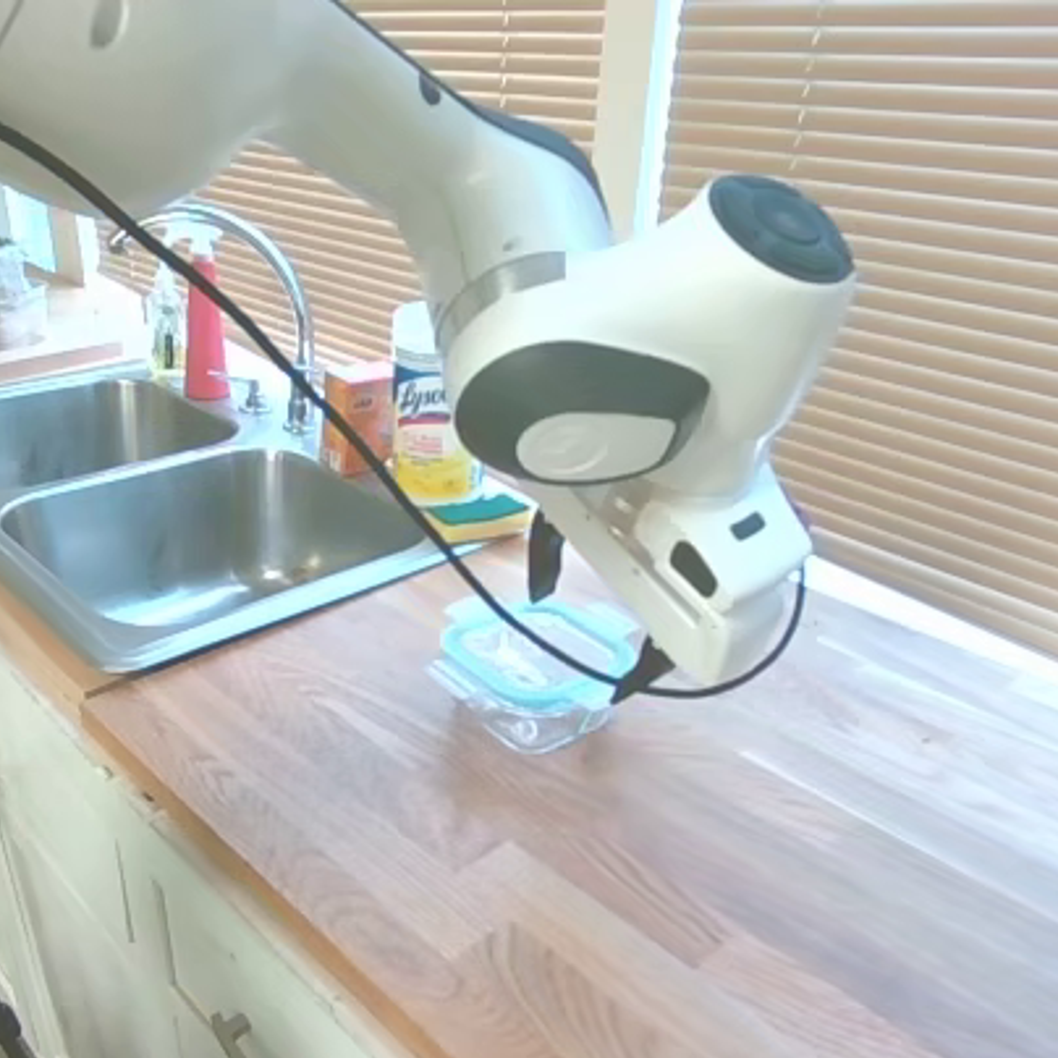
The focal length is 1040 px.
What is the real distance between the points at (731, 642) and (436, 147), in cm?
28.4
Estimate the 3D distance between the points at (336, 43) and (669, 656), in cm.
37.7
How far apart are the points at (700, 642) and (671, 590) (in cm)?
3.3
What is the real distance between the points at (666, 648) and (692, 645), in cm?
3.6
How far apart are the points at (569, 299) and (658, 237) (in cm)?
4.6
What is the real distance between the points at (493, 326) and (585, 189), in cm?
9.8
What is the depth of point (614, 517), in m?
0.552
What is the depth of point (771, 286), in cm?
41.4
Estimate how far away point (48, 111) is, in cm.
29.2
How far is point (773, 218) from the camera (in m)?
0.421
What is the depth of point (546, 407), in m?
0.432
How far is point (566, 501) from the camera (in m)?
0.630
